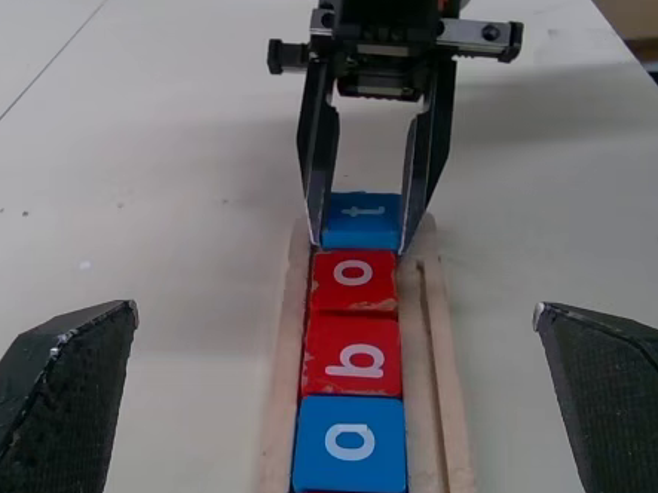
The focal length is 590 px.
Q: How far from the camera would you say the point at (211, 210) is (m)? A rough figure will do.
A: About 0.27 m.
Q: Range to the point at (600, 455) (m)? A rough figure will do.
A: It's about 0.08 m away.
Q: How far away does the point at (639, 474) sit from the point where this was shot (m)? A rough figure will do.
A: Depth: 0.07 m.
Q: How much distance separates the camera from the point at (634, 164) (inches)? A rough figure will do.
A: Around 11 in.
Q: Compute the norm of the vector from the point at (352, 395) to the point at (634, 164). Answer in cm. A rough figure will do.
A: Straight line: 19 cm.
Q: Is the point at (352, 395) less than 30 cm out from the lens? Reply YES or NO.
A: YES
